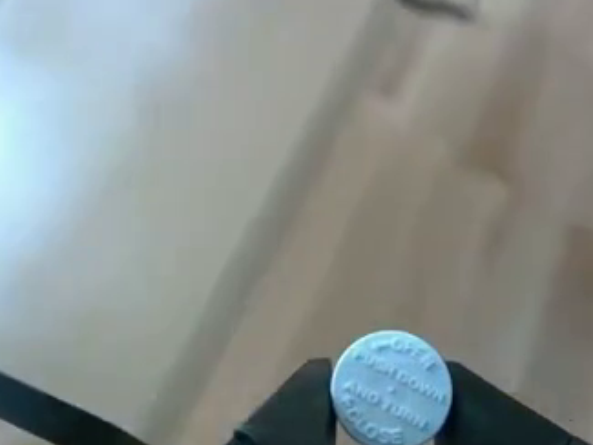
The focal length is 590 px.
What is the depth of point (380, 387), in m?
0.088
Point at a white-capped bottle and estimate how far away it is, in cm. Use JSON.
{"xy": [389, 393], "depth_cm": 8.8}
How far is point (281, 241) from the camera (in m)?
0.387
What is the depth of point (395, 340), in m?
0.090
